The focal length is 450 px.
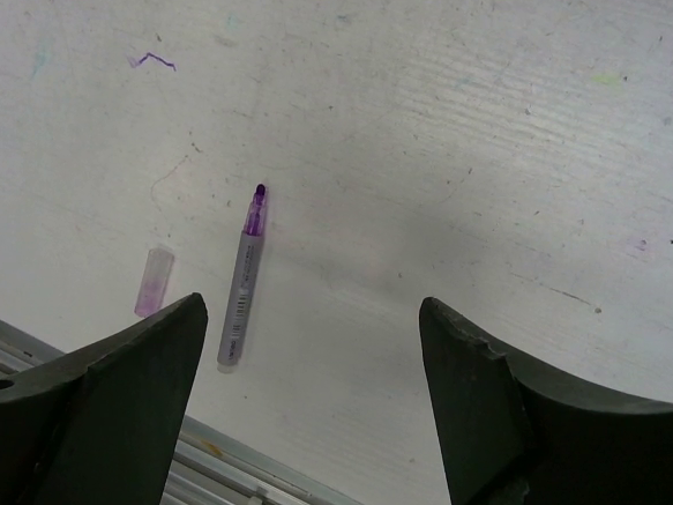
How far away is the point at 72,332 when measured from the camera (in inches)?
11.06

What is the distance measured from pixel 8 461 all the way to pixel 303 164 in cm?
18.1

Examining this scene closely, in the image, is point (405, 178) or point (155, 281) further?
point (155, 281)

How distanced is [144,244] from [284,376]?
4.27 inches

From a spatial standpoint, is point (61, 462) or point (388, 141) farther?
point (388, 141)

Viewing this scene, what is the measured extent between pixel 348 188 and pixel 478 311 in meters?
0.086

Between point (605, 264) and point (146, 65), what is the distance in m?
0.242

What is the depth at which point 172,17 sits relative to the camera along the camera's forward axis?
223 millimetres

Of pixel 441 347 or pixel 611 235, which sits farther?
pixel 611 235

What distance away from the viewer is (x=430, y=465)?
24.0 cm

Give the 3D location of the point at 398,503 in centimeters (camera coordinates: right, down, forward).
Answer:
(3.5, 14.0, 24.9)

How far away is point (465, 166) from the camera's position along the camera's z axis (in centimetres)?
20.5

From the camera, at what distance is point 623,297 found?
20.0 centimetres

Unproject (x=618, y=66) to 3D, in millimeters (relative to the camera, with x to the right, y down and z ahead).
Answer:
(114, -75, 183)

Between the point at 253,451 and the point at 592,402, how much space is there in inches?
9.40

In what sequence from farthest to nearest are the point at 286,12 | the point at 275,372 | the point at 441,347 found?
the point at 275,372
the point at 286,12
the point at 441,347

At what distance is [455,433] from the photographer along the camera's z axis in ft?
0.360

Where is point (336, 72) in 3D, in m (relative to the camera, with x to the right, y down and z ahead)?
(0.000, -0.083, 0.210)

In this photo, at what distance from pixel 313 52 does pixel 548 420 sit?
192mm

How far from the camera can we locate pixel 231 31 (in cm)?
21.8

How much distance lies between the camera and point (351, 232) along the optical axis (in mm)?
224

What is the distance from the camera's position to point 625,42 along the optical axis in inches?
7.12

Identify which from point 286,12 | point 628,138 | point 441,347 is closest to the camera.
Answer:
point 441,347
